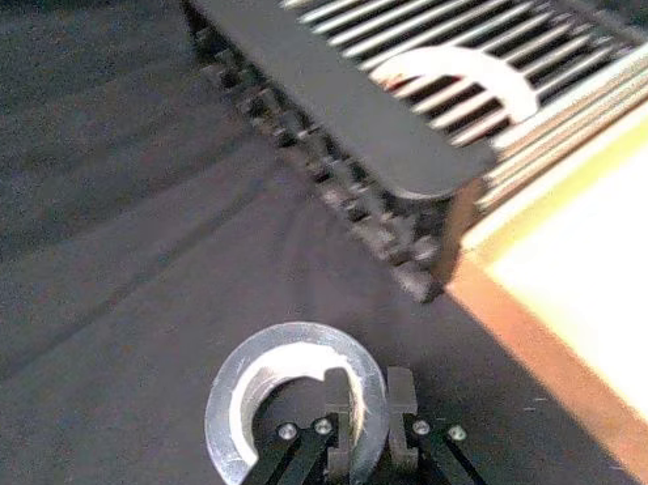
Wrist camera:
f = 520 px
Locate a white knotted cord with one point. not visible
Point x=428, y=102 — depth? 0.292m
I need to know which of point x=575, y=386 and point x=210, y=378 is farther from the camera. point x=210, y=378
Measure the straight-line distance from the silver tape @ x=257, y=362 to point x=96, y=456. 0.078m
